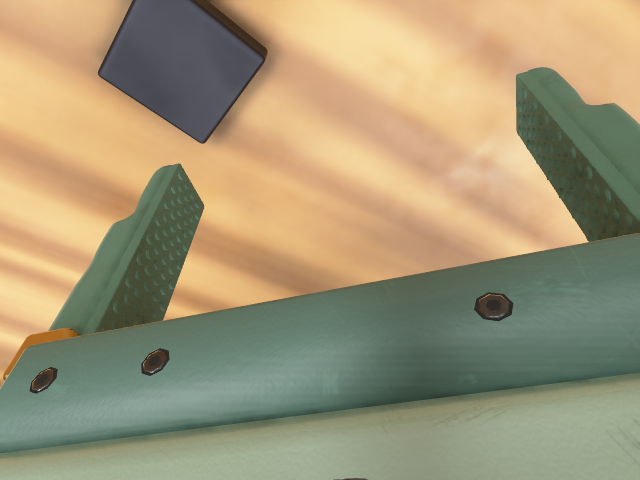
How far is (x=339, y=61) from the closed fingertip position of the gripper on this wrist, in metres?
0.053

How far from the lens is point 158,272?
0.420ft

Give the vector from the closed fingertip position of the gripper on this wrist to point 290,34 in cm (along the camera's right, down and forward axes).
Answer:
(-1.9, -5.0, 2.6)

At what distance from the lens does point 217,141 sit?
207mm

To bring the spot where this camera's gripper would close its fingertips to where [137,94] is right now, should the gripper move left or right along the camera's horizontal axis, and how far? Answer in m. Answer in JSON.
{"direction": "left", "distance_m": 0.082}

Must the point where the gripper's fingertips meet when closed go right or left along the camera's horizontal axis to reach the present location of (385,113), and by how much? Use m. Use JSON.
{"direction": "right", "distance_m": 0.021}

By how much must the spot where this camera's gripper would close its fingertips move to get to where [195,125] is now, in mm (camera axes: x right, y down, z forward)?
(-60, -18, 39)

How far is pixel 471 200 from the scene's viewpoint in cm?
22.5

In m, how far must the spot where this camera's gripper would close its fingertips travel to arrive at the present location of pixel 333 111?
0.053

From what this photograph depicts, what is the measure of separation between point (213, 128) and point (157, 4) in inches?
1.95

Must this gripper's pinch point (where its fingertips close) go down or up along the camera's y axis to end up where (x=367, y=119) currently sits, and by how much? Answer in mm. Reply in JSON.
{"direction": "up", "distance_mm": 23}

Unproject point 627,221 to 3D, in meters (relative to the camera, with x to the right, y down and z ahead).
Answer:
(0.056, -0.003, 0.081)

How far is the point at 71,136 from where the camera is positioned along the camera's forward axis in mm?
207

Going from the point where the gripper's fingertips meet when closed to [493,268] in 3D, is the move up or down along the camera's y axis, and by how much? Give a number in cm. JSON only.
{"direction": "down", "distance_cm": 3.5}

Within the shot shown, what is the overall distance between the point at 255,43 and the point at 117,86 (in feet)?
0.192

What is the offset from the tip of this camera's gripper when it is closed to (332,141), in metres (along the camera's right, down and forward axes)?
(-0.002, -0.014, 0.056)

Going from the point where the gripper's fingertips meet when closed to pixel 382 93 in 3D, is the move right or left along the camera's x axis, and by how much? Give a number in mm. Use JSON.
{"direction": "right", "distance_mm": 19}

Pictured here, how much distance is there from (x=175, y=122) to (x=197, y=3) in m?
0.049

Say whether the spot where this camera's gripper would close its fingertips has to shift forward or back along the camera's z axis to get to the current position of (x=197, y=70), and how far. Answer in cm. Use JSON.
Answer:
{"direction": "forward", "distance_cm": 2.4}

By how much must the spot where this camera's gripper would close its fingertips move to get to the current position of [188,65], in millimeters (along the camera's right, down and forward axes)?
(-59, -37, 23)
